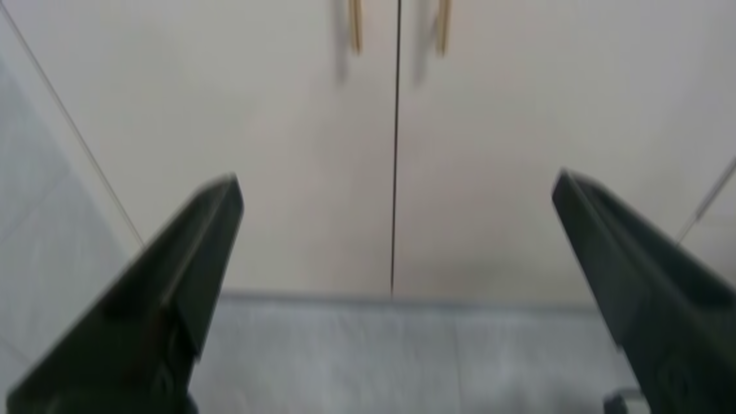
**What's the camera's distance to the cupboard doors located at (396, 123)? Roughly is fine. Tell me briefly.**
18 inches from the camera.

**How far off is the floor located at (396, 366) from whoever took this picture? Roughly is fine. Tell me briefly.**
28 inches or so.

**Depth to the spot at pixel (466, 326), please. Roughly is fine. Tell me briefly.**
Maybe 29 inches.

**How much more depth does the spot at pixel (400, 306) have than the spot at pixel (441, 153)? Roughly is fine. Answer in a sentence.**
The gap is 12 inches.

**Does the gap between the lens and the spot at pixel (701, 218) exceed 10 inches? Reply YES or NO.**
YES

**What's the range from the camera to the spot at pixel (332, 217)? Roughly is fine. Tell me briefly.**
About 22 inches.

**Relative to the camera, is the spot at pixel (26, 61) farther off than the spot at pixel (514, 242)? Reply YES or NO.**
NO

